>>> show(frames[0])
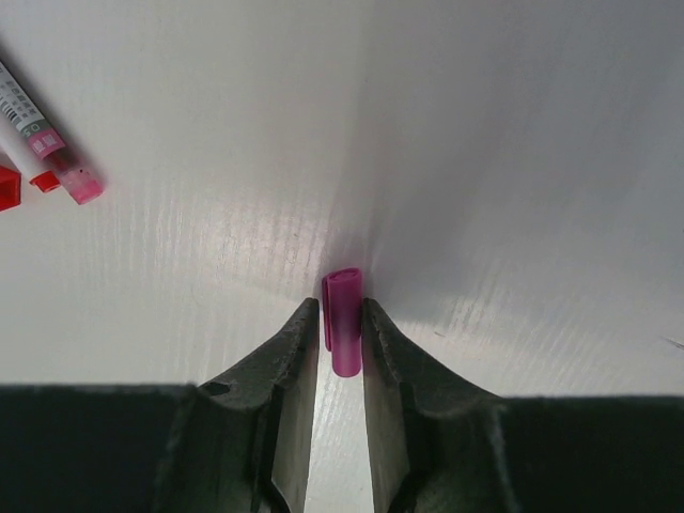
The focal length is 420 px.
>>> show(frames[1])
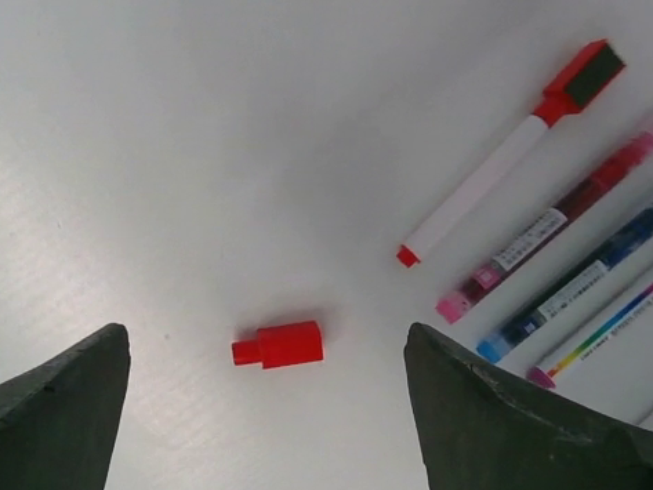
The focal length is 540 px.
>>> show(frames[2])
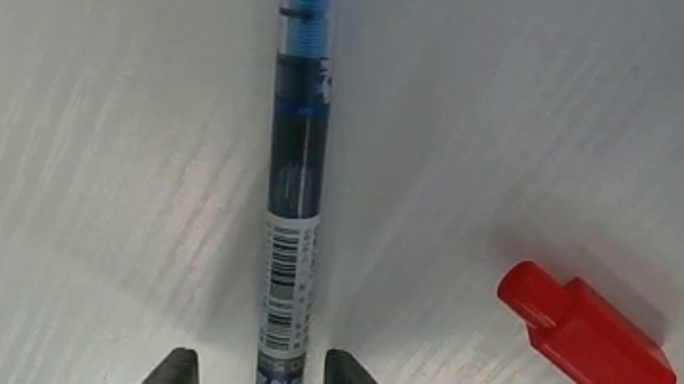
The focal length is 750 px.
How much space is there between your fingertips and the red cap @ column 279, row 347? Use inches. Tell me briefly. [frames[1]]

Close to 2.1 inches.

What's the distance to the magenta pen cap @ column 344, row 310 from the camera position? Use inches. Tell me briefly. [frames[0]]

It's 5.6 inches away.

